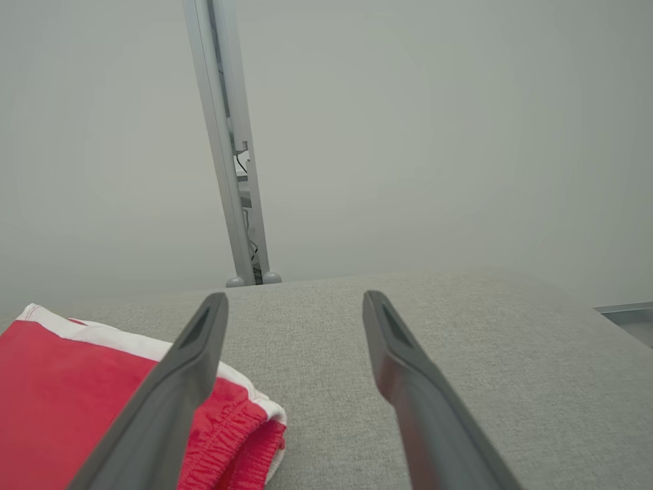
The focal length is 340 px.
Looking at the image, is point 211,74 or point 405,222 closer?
point 211,74

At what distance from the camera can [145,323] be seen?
0.314 m

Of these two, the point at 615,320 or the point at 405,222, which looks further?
the point at 615,320

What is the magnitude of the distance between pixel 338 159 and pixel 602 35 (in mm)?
474

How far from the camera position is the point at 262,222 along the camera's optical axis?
66.3 centimetres

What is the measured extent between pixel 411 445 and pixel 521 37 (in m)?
0.710

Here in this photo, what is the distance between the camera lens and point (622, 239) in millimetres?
756

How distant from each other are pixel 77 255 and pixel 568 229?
1002 mm

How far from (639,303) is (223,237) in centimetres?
96.3

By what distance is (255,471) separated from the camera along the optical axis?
147 millimetres

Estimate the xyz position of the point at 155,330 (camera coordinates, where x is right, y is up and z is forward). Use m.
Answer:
(-0.166, -0.082, 0.302)

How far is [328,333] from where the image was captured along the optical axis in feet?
0.959

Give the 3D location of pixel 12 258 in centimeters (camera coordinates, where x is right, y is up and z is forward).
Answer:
(-63.4, -2.4, 60.3)

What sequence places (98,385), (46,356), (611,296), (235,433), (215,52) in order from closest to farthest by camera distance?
(235,433), (98,385), (46,356), (215,52), (611,296)

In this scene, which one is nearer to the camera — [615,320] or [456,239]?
[456,239]

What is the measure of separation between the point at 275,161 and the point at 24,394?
50.8 cm

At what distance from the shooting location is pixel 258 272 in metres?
0.717

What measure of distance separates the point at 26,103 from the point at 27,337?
1.585 feet

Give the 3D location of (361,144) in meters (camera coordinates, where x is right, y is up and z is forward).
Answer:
(0.060, 0.179, 0.628)

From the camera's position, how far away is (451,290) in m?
0.372

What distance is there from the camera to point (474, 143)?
25.55 inches

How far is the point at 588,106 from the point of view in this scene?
64.5cm

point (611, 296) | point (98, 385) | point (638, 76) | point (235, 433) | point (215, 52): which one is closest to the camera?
point (235, 433)
